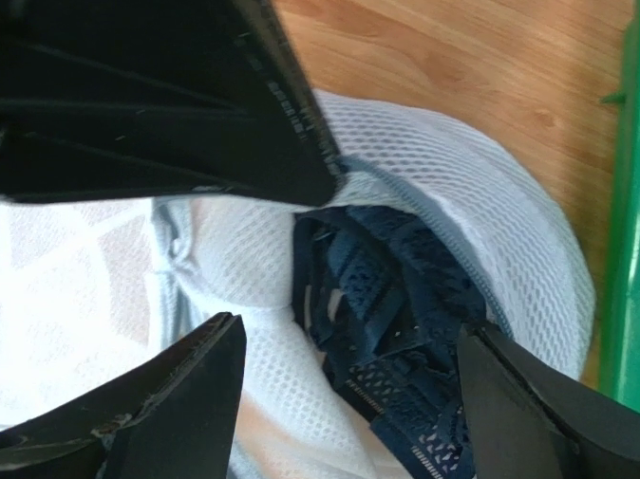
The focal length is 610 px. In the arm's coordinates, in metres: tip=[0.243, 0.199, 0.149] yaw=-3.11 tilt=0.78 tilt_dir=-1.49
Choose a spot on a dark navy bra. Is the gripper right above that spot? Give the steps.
Dark navy bra: pixel (393, 331)
Where the gripper would land: (356, 297)
Gap right in the picture ≈ 0.012 m
Gap up in the picture ≈ -0.010 m
Picture right, in the arm's axes = (cos(yaw), sin(yaw)) = (cos(-3.11), sin(-3.11)) = (-1.000, -0.032)
Picture up, in the arm's axes = (-sin(yaw), cos(yaw)) = (0.032, -1.000)
Move = gap right * picture right + gap up * picture up = 0.012 * (-1.000, -0.032) + (-0.010) * (0.032, -1.000) = (-0.012, 0.010) m
Target = tip + move = (0.243, 0.199) + (-0.012, 0.010) = (0.231, 0.209) m
Distance to move = sqrt((-0.012)^2 + 0.010^2) = 0.016 m
Lined up (within 0.02 m)? 0.016 < 0.02, so yes
